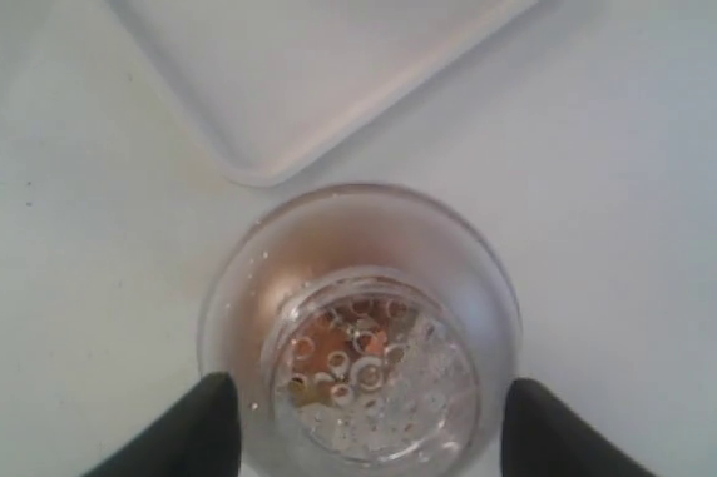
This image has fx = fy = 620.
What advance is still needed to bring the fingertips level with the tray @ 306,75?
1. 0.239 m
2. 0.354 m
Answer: 1
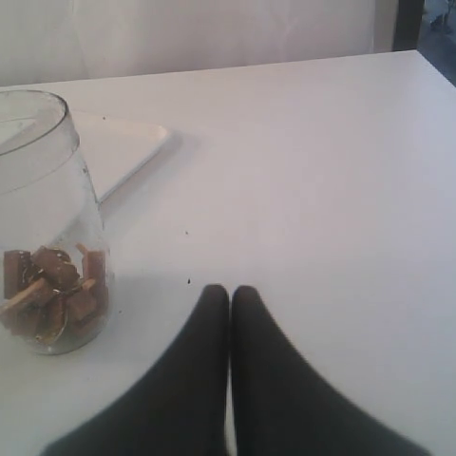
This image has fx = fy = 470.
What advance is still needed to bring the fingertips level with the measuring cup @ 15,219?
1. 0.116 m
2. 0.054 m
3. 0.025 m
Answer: 1
